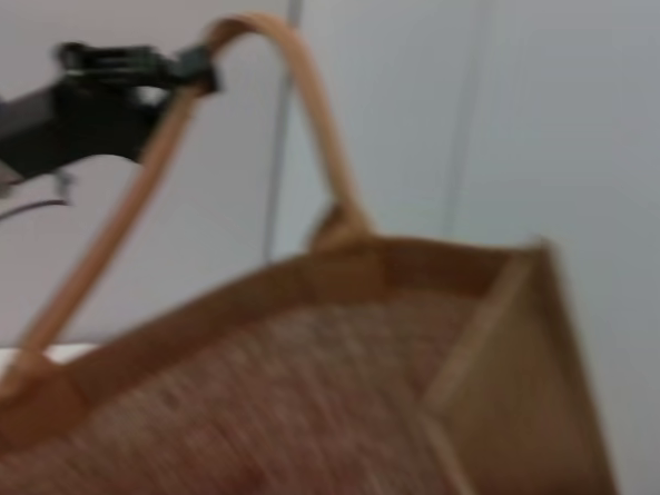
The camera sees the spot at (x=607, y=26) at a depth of 48.6 centimetres.
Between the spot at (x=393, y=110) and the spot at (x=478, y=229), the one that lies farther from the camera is the spot at (x=393, y=110).
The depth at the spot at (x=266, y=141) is 91.2 centimetres.
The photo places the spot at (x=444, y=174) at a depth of 64.6 centimetres.
